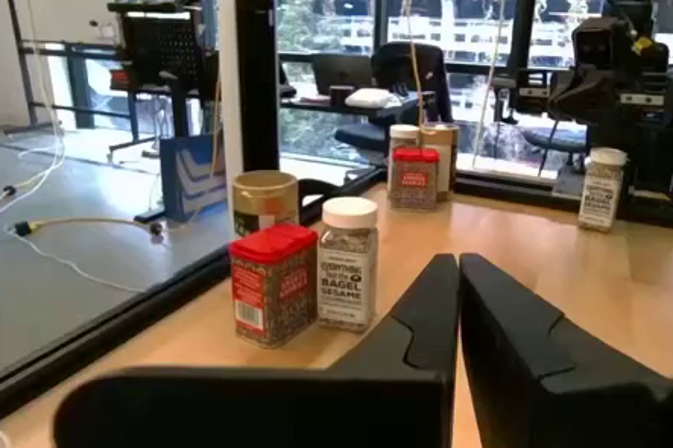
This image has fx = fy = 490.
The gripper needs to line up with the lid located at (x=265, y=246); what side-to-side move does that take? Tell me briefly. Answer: For the lid located at (x=265, y=246): 114 millimetres left.
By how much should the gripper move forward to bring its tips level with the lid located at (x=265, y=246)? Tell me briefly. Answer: 250 millimetres.
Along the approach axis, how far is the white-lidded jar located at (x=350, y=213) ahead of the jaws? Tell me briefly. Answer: 265 millimetres ahead.
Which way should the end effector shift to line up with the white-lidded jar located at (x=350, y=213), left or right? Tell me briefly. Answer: Left, no doubt.
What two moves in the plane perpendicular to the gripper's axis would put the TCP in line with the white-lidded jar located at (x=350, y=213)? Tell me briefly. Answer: Move the gripper 48 millimetres left and 95 millimetres down.
